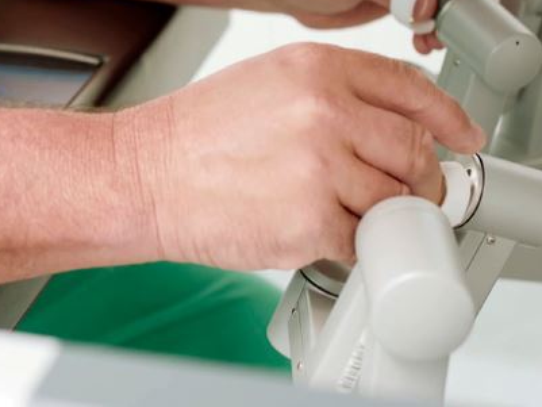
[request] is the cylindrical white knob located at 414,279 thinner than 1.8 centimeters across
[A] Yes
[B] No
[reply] B
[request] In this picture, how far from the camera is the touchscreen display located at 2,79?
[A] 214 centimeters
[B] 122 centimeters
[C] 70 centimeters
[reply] B
